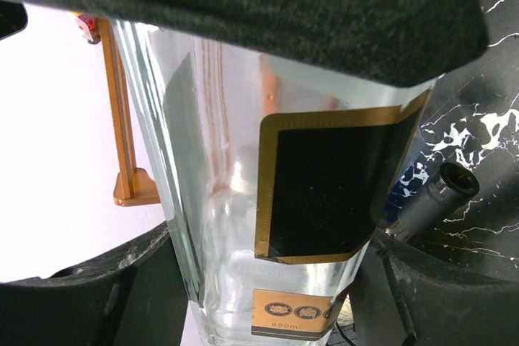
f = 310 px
<question>position of the black-and-gold label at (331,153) wrt camera, x right, y down, z forward, units centimetres?</question>
<answer>[1.2, -0.5, 6.6]</answer>
<question>Where would the bottle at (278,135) be in the camera's coordinate system (x right, y down, z forward)? Give x, y, z in centimetres.</question>
<answer>[0.1, -0.8, 6.5]</answer>
